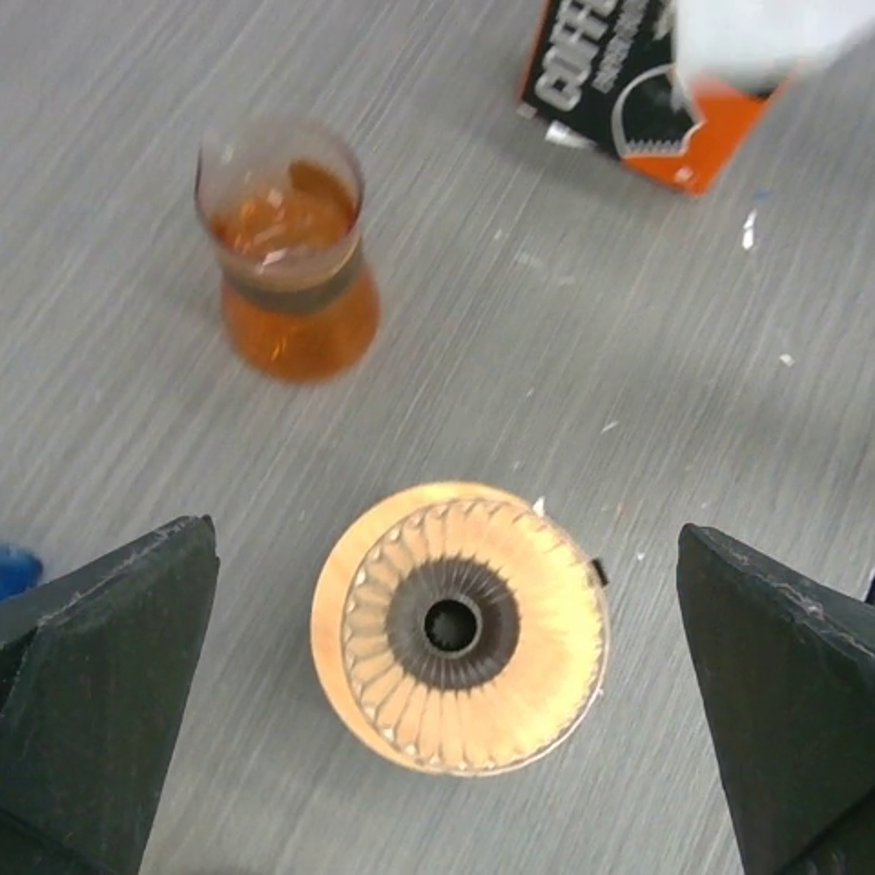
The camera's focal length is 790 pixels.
Operator: I'm about to grab the filter at column 460, row 609. How wide is it?
A. 18.3 inches
B. 11.7 inches
C. 4.8 inches
D. 7.5 inches
Robot: C. 4.8 inches
Operator: In this picture, how far from the camera is the filter at column 460, row 609?
A. 4.3 inches
B. 6.3 inches
C. 13.6 inches
D. 9.3 inches
Robot: C. 13.6 inches
